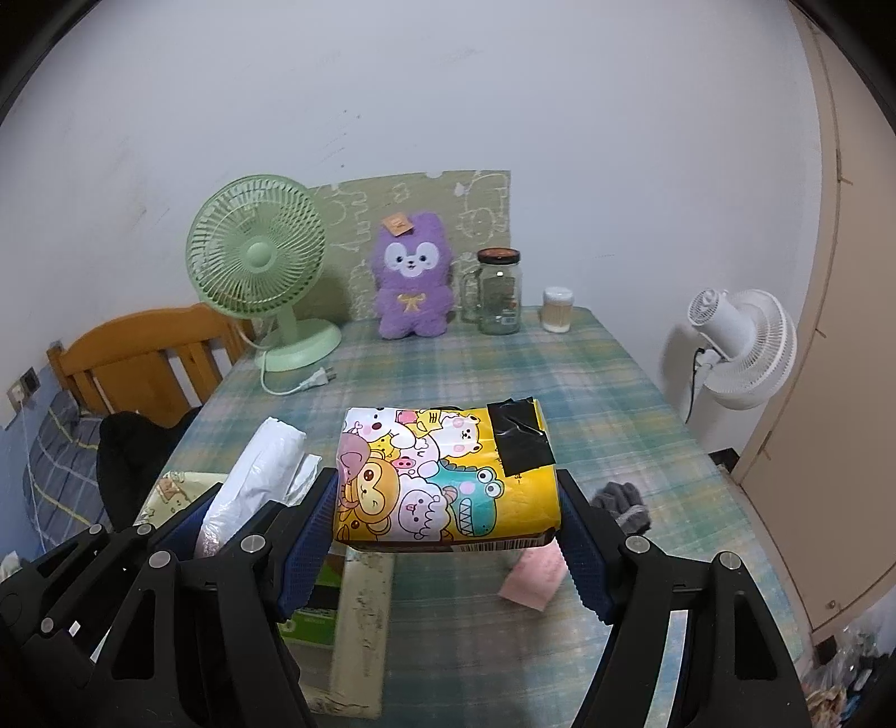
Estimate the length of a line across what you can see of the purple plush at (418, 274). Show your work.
Real span: about 12.5 cm
Edge pixels: (375, 277), (448, 272)
Span in the image = sqrt((448 - 375)^2 + (277 - 272)^2) = 73 px
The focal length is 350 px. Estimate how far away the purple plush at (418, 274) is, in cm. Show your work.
Distance = focal length * real span / span in the image = 350 * 12.5 / 73 = 59.9 cm
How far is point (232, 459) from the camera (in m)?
0.366
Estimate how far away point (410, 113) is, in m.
0.456
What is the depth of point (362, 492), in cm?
10.3
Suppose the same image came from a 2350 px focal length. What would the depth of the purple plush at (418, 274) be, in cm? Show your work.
Distance = focal length * real span / span in the image = 2350 * 12.5 / 73 = 402.4 cm
